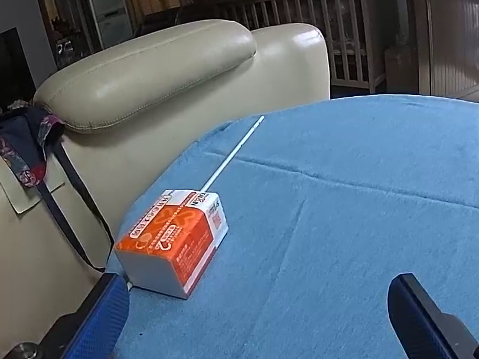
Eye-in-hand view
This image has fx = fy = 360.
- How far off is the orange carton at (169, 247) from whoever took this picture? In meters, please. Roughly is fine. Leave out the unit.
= 0.39
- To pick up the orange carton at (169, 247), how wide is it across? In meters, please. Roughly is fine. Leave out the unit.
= 0.10
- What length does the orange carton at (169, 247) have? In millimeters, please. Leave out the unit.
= 144
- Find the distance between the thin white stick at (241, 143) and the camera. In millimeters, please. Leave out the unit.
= 745
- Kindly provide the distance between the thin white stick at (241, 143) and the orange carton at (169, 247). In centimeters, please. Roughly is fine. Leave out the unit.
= 39
